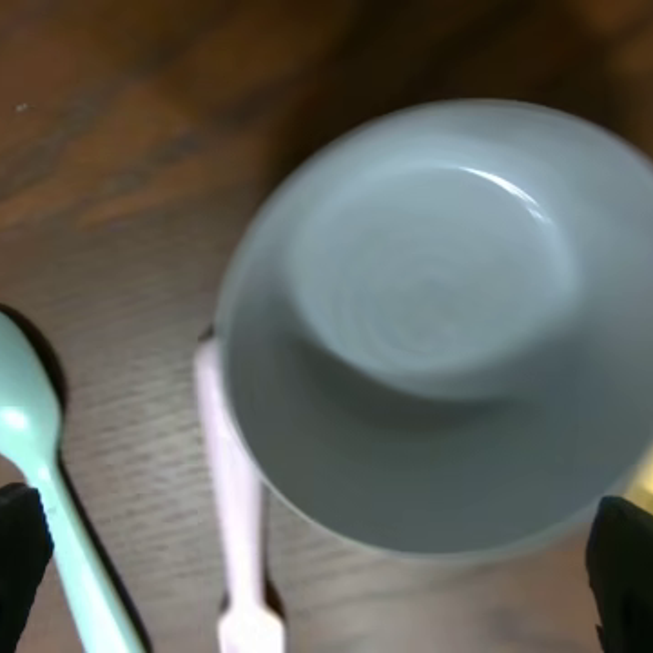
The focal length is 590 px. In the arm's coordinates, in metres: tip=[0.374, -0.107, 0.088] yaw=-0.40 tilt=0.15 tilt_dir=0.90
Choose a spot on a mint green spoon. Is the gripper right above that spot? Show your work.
Mint green spoon: pixel (6, 405)
Where the gripper would land: (298, 355)
Error right in the picture ≈ -0.094 m
Error up in the picture ≈ -0.017 m
Picture right, in the arm's axes = (cos(yaw), sin(yaw)) = (cos(-0.40), sin(-0.40)) = (0.921, -0.389)
Picture up, in the arm's axes = (-sin(yaw), cos(yaw)) = (0.389, 0.921)
Move = error right × picture right + error up × picture up = -0.094 × (0.921, -0.389) + (-0.017) × (0.389, 0.921) = (-0.093, 0.021) m
Goal = tip + move = (0.374, -0.107) + (-0.093, 0.021) = (0.281, -0.086) m
Distance to move = √((-0.093)² + 0.021²) = 0.095 m
Lined up (within 0.02 m)? 0.095 ≥ 0.02, so no
